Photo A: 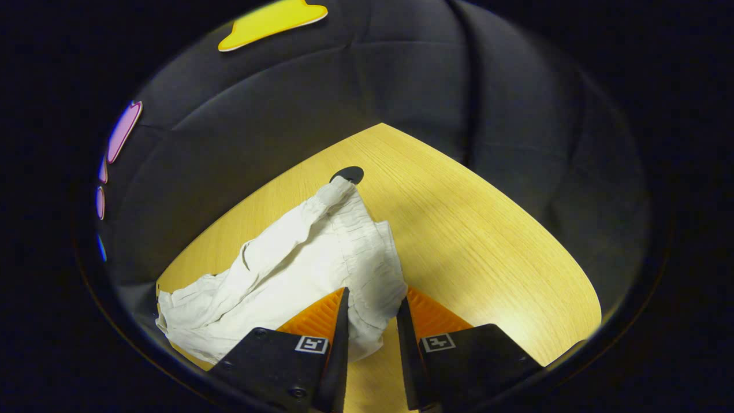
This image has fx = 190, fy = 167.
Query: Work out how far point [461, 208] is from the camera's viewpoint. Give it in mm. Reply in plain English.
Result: 152 mm.
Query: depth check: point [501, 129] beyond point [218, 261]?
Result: yes
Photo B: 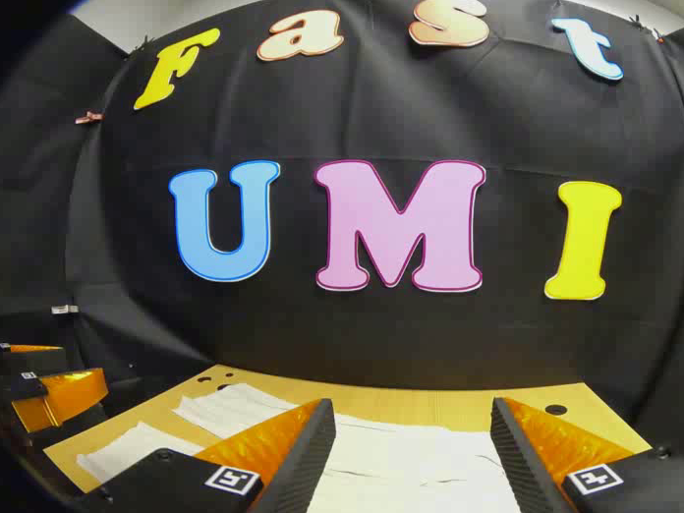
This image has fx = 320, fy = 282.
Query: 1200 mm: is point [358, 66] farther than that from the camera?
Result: no
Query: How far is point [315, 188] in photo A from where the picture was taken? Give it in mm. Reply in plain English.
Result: Approximately 241 mm.
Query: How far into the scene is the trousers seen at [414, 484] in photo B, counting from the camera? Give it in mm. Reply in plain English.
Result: The camera is 360 mm from the trousers seen at [414, 484] in photo B.
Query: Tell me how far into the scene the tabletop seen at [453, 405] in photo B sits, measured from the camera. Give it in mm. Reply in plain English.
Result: It's roughly 622 mm from the lens.
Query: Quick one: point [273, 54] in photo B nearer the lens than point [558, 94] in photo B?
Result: no
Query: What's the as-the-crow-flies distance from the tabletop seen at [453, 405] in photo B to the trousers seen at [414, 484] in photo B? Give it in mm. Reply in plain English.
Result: ~305 mm
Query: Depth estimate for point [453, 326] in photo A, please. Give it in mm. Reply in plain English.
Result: It's about 67 mm away.
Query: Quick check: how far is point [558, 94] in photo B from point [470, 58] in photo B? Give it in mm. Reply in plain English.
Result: Estimated: 228 mm.
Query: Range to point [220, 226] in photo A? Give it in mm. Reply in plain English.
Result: Point [220, 226] in photo A sits about 260 mm away.
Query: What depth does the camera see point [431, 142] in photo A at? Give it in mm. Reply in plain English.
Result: 382 mm, roughly.
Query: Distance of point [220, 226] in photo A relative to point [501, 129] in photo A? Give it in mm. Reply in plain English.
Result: I'd say 590 mm.
